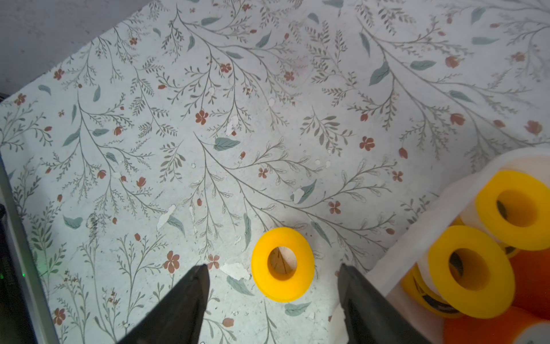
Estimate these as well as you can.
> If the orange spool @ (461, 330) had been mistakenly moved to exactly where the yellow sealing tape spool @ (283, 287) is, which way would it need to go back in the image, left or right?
right
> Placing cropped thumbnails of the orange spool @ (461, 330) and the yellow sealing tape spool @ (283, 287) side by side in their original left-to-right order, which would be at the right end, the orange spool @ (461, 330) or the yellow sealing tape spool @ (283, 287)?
the orange spool
